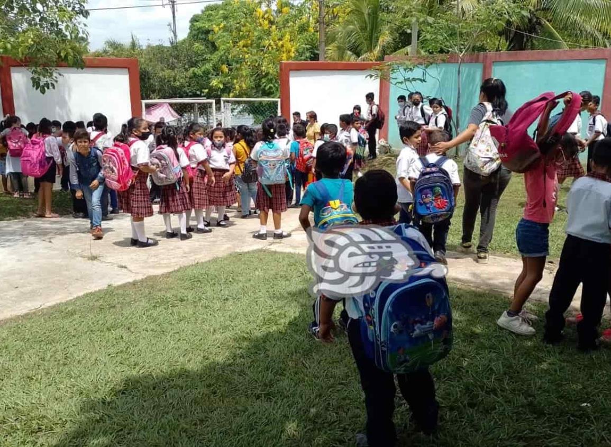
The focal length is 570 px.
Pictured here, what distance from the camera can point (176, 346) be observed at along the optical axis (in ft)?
13.0

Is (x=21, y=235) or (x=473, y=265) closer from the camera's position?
(x=473, y=265)

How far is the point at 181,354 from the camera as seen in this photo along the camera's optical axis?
3.84m

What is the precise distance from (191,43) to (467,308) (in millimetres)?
29775

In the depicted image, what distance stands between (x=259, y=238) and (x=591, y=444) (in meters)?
5.15

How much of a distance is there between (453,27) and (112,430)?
41.0ft

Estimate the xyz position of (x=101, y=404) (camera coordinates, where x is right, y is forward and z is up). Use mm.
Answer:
(-1152, 3230, -1024)

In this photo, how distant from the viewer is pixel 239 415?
3.08m

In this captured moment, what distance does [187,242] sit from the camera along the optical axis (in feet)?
24.0

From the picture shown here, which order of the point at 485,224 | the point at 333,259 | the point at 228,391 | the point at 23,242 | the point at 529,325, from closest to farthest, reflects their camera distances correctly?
the point at 333,259
the point at 228,391
the point at 529,325
the point at 485,224
the point at 23,242

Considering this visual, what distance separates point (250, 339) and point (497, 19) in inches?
424

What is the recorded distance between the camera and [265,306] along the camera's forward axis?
15.3 feet

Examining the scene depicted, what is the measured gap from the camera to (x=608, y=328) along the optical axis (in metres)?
4.04

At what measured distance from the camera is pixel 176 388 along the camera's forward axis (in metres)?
3.40

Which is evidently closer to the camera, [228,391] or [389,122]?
[228,391]

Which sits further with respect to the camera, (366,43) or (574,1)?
(366,43)

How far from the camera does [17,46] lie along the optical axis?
6961 millimetres

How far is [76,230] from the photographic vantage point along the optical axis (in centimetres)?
802

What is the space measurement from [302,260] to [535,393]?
10.8ft

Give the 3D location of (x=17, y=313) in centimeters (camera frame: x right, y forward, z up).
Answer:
(-244, 486, -77)

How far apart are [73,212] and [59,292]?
4272 mm

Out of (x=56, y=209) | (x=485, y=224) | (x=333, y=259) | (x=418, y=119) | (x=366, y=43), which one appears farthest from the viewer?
(x=366, y=43)

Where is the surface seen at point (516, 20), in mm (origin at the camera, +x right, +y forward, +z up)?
(4800, 13055, 4619)
